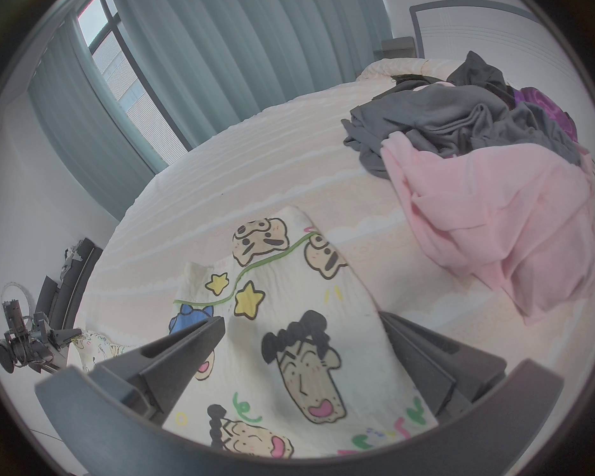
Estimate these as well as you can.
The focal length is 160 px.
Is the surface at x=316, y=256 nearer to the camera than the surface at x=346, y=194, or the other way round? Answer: The surface at x=316, y=256.
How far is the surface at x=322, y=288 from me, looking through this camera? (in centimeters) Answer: 9.9 cm.
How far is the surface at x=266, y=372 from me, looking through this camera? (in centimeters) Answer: 7.8 cm.
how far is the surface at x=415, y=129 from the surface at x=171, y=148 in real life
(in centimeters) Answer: 174.7 cm.
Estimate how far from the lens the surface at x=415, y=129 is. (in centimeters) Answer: 12.5 cm.
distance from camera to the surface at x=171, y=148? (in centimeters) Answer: 112.7 cm.
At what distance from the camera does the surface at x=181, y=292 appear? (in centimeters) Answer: 11.5 cm.
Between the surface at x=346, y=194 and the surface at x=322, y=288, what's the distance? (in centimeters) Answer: 9.7 cm.
